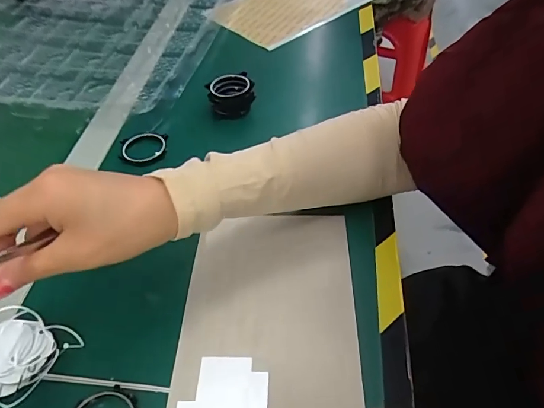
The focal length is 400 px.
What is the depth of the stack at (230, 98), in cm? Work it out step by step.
Opposite edges: (207, 96), (255, 96)
Actual span ≈ 5.7 cm
Span in the image = 255 − 207 = 48 px
Depth = focal length × actual span / span in the image = 400 × 5.7 / 48 = 47.5 cm
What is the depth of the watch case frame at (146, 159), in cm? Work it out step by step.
Opposite edges: (120, 150), (166, 149)
Actual span ≈ 4.9 cm
Span in the image = √((166 − 120)² + (150 − 149)²) = 46 px
Depth = focal length × actual span / span in the image = 400 × 4.9 / 46 = 42.6 cm
